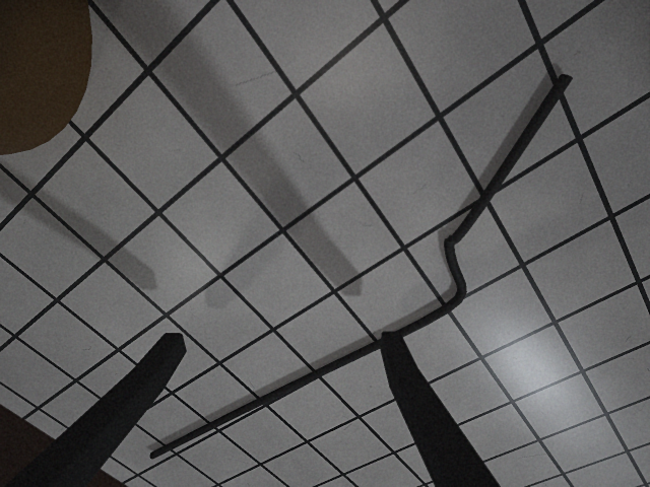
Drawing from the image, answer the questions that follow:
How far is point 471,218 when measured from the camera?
0.385 feet

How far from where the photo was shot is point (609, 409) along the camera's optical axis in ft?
0.521

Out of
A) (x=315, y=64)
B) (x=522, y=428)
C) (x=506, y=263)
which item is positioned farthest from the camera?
(x=522, y=428)

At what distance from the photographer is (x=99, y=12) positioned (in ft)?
0.322

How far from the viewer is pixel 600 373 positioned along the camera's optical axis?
150 millimetres

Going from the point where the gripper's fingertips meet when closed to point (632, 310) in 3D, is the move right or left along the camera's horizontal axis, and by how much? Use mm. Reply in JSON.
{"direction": "right", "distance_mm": 158}

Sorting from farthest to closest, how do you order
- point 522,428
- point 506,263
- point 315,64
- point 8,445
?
point 8,445 > point 522,428 > point 506,263 > point 315,64

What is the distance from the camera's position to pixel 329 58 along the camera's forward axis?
0.101m

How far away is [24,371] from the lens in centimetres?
16.1

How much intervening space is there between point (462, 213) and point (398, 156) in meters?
0.036

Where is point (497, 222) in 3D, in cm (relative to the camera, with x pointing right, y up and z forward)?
(7.0, 0.8, 12.2)

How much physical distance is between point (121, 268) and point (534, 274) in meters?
0.184

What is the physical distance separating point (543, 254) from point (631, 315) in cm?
5.6

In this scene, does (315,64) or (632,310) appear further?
(632,310)

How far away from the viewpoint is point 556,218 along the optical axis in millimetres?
120

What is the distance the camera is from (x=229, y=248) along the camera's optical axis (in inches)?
5.09

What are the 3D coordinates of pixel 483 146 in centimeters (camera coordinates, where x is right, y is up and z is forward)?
(5.9, 3.6, 11.1)

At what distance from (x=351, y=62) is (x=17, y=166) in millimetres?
136

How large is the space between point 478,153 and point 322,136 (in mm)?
59

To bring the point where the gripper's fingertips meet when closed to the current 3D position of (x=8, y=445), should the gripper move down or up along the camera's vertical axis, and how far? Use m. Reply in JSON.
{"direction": "down", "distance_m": 0.810}

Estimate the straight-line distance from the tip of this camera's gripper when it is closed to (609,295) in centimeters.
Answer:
14.6

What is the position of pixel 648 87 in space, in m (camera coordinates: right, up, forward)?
(0.111, 0.053, 0.102)

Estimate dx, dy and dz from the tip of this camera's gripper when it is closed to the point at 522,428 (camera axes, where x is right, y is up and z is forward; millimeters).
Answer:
(128, -62, 41)

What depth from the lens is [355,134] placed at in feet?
0.362

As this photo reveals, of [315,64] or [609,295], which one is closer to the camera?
[315,64]

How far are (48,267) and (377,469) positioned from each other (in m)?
0.209
